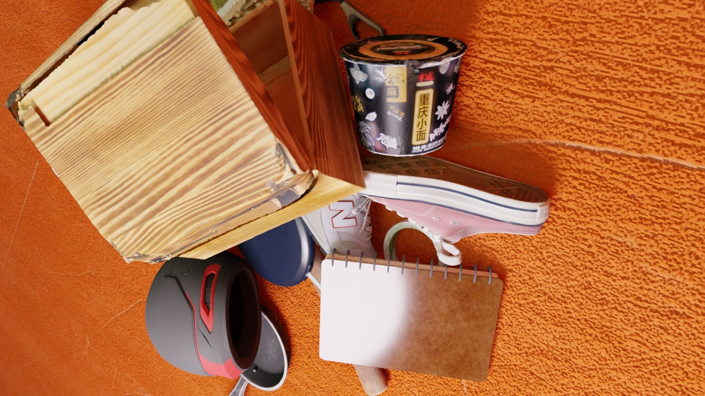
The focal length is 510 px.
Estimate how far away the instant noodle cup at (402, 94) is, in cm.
57.3
